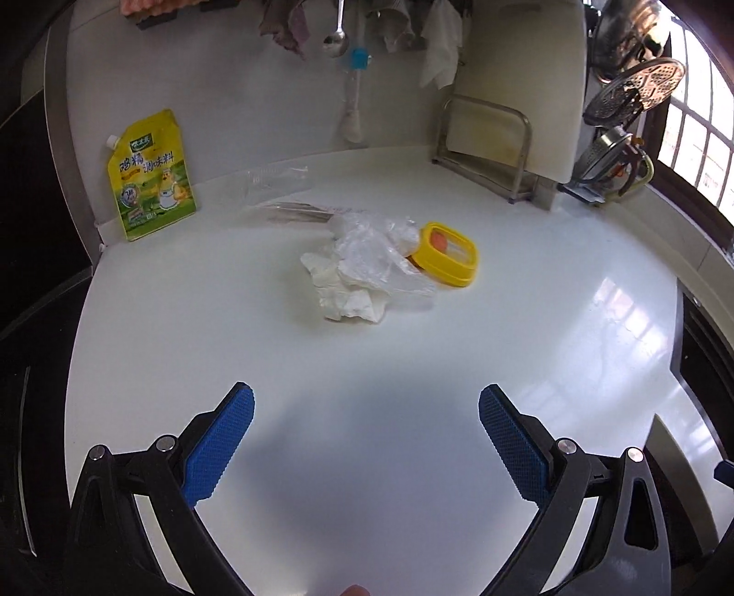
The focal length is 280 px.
Depth to point x=185, y=312, please. Use cm. Number only.
21.6
how far away is point x=221, y=377 from the camera in this shot
Use cm. Number only.
17.6
What is the distance between point x=459, y=122 and point x=179, y=145, measured point to point? Use cm. Number only.
50.0
How much larger is the depth of point x=459, y=122 than that of point x=241, y=336? Use cm. Number only.
24.6
When you look at this photo, can you tell me which of the two, point x=352, y=337 or point x=476, y=137, is positioned farther away from the camera that took it?
point x=476, y=137
